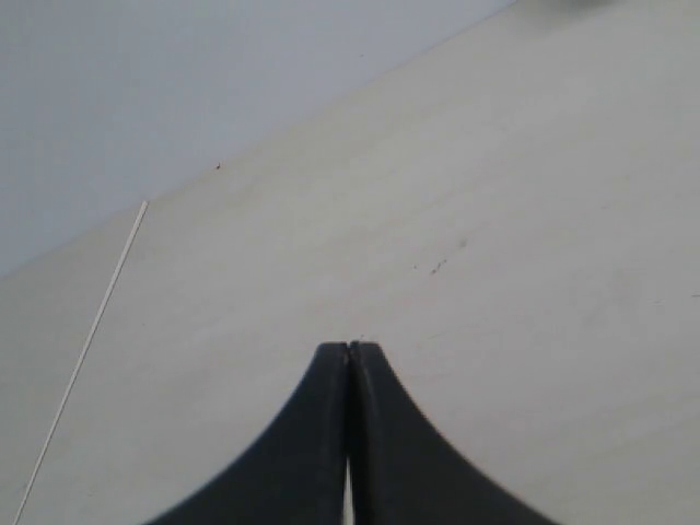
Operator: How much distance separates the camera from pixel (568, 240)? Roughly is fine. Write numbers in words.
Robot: Thirty-three centimetres.
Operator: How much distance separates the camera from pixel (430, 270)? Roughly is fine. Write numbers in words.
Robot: Thirty-seven centimetres.
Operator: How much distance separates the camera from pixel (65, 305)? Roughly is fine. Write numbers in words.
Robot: Sixty-two centimetres.
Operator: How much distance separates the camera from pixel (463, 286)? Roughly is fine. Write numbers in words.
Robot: Thirty-five centimetres.
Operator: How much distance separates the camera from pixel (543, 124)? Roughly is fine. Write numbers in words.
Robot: Forty-three centimetres.
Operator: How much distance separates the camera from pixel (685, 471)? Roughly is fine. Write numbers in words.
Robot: Twenty-two centimetres.
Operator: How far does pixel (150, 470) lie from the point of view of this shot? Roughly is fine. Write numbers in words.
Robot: Thirty-seven centimetres.
